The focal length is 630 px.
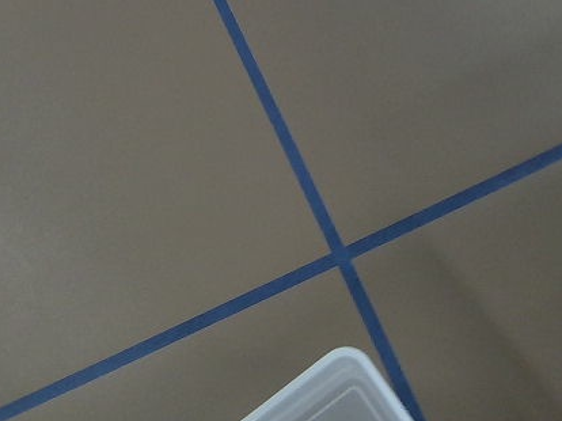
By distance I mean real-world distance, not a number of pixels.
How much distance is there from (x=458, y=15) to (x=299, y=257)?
222mm

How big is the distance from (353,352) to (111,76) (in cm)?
31.5

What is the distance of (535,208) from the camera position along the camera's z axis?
43.2 centimetres

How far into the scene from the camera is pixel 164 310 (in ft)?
1.49

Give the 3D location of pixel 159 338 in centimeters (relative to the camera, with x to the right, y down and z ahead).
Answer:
(-8.6, 9.0, 45.0)

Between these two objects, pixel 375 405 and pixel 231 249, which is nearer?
pixel 375 405

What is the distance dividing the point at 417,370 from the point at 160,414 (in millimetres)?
174

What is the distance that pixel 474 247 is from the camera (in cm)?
43.2

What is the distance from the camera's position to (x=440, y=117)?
0.46 metres

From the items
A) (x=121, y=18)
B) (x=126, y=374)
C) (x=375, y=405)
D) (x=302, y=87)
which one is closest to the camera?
(x=375, y=405)

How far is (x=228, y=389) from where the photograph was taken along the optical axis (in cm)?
43.3

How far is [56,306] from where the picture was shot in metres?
0.47

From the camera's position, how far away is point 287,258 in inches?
17.75

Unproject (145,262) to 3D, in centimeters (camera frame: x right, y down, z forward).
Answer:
(-10.0, 3.8, 46.7)

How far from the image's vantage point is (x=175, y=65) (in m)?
0.51

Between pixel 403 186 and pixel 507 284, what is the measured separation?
9.4cm

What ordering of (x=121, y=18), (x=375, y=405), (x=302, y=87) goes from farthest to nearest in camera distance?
(x=121, y=18) → (x=302, y=87) → (x=375, y=405)

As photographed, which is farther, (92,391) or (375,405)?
(92,391)

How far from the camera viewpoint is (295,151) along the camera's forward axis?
0.47 metres

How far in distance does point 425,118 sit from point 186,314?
223 millimetres

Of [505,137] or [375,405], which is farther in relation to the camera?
[505,137]

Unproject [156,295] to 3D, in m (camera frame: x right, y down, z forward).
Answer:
(-0.090, 0.061, 0.459)

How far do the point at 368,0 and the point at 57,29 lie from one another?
0.27 m
